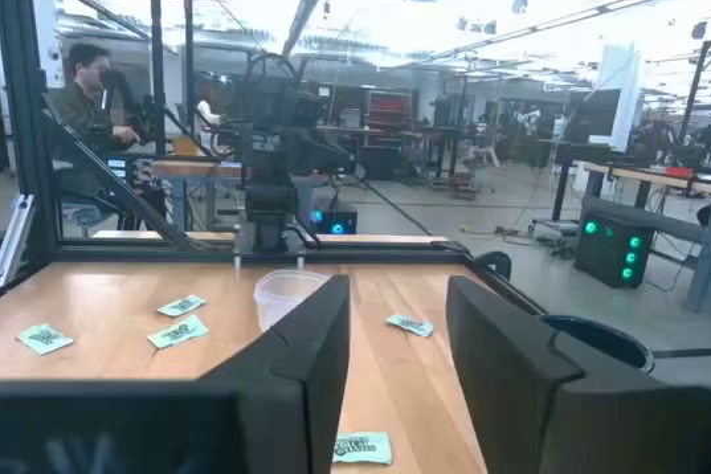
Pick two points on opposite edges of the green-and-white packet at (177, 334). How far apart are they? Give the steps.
Physical size ≈ 5.8 cm
Opposite edges: (156, 345), (201, 323)
Apparent size = √((201 - 156)² + (345 - 323)²) = 50 px
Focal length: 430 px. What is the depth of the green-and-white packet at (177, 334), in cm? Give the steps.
Distance = focal length × physical size / apparent size = 430 × 5.8 / 50 = 49.9 cm
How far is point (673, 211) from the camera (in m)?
3.726
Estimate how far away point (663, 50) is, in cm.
436.6
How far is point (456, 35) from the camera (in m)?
4.896
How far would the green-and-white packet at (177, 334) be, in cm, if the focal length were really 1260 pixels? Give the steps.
Distance = focal length × physical size / apparent size = 1260 × 5.8 / 50 = 146.2 cm
